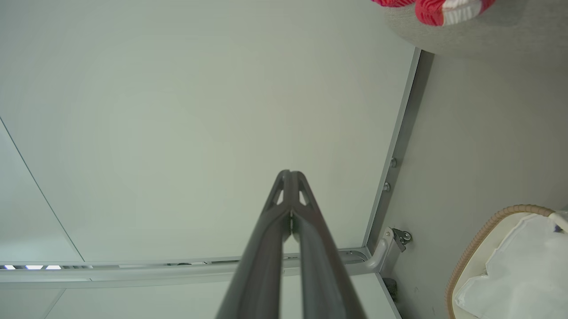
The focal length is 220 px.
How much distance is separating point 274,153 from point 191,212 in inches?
14.44

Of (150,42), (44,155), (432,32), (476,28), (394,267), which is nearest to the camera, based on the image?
(476,28)

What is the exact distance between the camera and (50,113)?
0.552 metres

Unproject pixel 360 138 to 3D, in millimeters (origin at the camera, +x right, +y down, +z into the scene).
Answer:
(247, -67, 698)

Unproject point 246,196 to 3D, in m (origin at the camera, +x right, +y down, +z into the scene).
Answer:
(-0.131, 0.131, 0.759)

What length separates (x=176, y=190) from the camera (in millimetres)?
711

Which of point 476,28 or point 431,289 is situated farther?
point 431,289

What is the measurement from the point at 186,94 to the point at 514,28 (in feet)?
2.035

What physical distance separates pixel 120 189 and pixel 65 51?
16.14 inches

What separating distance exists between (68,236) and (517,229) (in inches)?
48.46

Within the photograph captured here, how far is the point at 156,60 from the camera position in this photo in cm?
53.7

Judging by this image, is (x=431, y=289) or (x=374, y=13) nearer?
(x=374, y=13)

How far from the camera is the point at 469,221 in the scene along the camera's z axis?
51.4 centimetres

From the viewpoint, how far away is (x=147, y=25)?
501mm

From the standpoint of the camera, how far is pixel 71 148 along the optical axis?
23.71 inches

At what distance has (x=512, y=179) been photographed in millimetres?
414

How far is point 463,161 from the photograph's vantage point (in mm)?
527

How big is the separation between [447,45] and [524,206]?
239 mm

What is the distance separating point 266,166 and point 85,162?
543mm

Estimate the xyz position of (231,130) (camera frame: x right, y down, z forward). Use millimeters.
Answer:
(-157, -85, 648)

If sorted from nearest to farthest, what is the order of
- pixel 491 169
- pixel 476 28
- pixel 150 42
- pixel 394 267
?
pixel 476 28, pixel 491 169, pixel 150 42, pixel 394 267

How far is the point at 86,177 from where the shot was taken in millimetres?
650

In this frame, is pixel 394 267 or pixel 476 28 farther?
pixel 394 267
